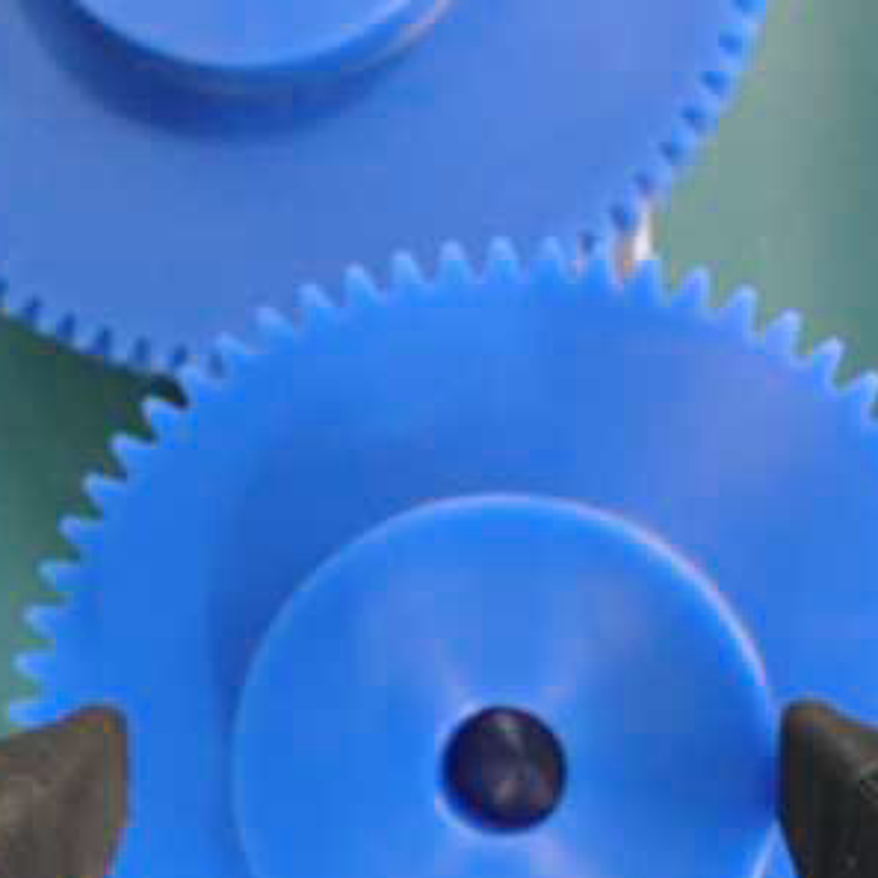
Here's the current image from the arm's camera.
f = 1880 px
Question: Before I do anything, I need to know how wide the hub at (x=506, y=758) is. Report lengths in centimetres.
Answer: Around 1.1 cm across.

